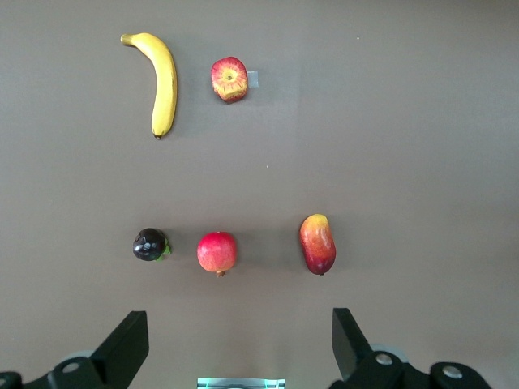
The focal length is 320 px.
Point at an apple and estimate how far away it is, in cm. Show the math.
Position in the image: (229, 79)
Edge pixels: (213, 83), (247, 76)
Apparent span = √((247 − 213)² + (83 − 76)²) = 35 px
Actual span ≈ 6.0 cm
Distance = focal length × actual span ÷ apparent span = 320 × 6.0 ÷ 35 = 54.9 cm
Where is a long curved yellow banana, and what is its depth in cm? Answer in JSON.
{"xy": [147, 42], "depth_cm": 55.2}
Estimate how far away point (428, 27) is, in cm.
58.5
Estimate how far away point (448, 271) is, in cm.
67.7
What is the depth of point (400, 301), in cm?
68.6
